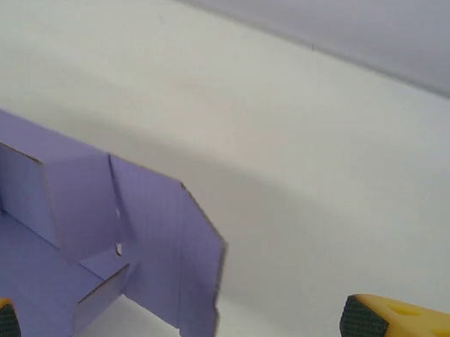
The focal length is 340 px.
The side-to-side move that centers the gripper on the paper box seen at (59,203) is 57 mm to the left.
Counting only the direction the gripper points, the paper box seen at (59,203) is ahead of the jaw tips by 69 mm.
